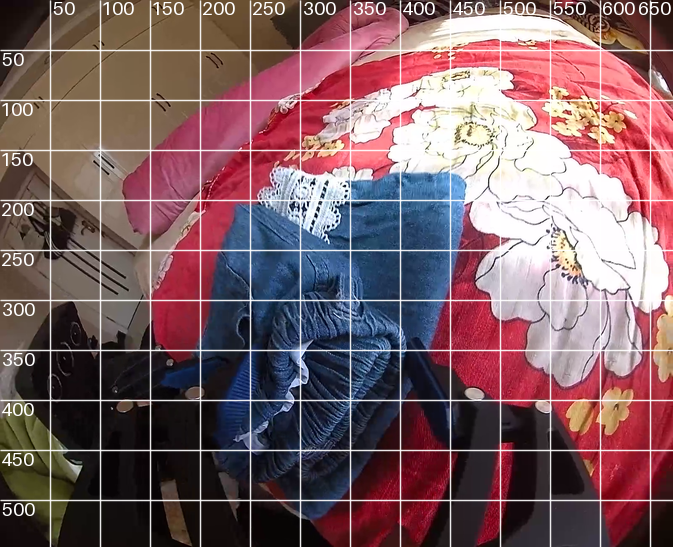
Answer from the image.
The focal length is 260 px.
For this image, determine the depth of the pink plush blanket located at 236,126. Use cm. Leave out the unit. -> 62.6
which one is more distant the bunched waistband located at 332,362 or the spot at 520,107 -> spot at 520,107
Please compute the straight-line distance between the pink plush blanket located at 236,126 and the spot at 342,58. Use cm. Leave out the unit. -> 43.2
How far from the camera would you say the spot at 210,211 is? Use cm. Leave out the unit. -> 44.9
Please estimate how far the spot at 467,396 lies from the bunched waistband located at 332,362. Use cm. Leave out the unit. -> 5.7
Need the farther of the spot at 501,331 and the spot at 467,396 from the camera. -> spot at 501,331
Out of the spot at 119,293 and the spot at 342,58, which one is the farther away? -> spot at 119,293
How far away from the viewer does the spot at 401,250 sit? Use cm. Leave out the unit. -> 14.0
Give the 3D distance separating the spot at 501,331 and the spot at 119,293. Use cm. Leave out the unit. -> 317.8
